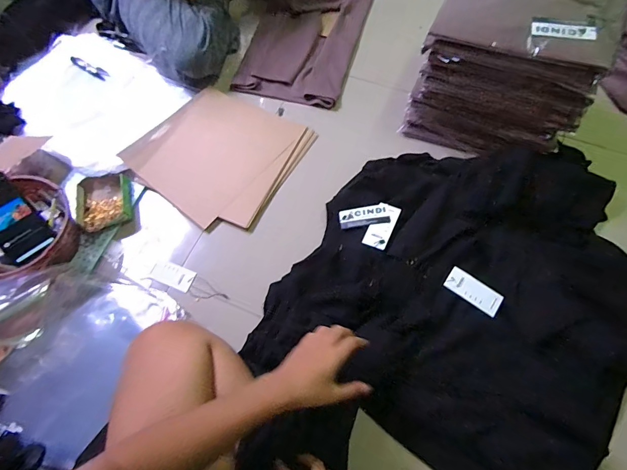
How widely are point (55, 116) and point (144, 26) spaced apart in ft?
0.911

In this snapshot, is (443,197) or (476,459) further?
(443,197)

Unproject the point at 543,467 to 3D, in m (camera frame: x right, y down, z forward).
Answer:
(0.320, 0.323, 0.515)

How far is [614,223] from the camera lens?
0.697 m

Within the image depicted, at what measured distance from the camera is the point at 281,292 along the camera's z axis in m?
0.640

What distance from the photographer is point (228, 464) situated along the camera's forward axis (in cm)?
44.8

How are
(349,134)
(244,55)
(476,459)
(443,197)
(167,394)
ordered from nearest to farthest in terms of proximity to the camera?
(167,394) < (476,459) < (443,197) < (349,134) < (244,55)

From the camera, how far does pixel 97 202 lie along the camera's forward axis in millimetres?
728

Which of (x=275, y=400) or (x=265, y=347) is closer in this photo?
(x=275, y=400)

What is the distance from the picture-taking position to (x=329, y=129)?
0.809 metres

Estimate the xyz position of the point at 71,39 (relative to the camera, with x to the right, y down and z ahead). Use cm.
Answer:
(-59.9, -48.5, 91.6)

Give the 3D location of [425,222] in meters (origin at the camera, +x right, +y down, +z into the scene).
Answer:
(0.196, -0.022, 0.649)

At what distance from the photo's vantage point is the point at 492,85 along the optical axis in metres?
0.645

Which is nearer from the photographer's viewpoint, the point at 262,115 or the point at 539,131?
the point at 539,131

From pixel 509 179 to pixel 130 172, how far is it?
721mm

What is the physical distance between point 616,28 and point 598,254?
35.2 cm

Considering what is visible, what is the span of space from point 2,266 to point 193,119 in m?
0.437

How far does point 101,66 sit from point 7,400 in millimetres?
721

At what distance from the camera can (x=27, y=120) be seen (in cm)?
79.6

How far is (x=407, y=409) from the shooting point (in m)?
0.557

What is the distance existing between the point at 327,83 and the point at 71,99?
0.571m

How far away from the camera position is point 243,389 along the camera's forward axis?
0.417 m

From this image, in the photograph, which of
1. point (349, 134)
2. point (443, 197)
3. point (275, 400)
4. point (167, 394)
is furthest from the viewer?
point (349, 134)
